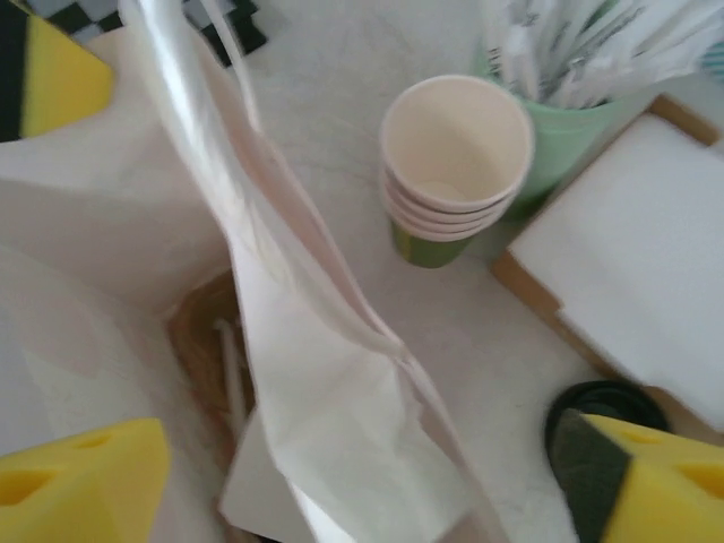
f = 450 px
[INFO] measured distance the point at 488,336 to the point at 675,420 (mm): 143
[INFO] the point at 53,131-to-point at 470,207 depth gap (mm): 87
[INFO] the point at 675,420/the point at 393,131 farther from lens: point at 675,420
